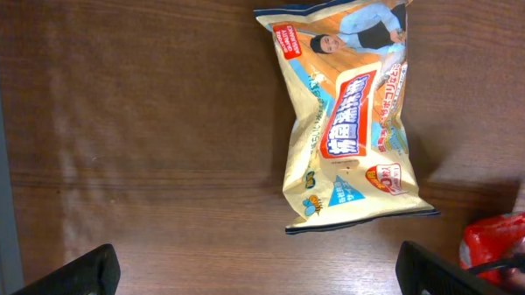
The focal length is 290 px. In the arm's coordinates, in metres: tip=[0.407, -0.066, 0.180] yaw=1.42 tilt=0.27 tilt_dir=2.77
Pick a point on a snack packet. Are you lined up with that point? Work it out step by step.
Snack packet: at (339, 38)
Where the gripper would land: (247, 155)
Error right in the image ≈ 0.072 m
Error up in the image ≈ 0.103 m
Image right, in the arm's axes = (cos(yaw), sin(yaw)) = (cos(1.42), sin(1.42)) = (0.150, 0.989)
Image up, in the arm's axes = (-sin(yaw), cos(yaw)) = (-0.989, 0.150)
Move = error right × image right + error up × image up = 0.072 × (0.150, 0.989) + 0.103 × (-0.989, 0.150) = (-0.091, 0.087) m
Target = tip + move = (0.407, -0.066) + (-0.091, 0.087) = (0.316, 0.021) m
Distance to move = √((-0.091)² + 0.087²) = 0.126 m
Lined up (within 0.02 m)? 0.126 ≥ 0.02, so no
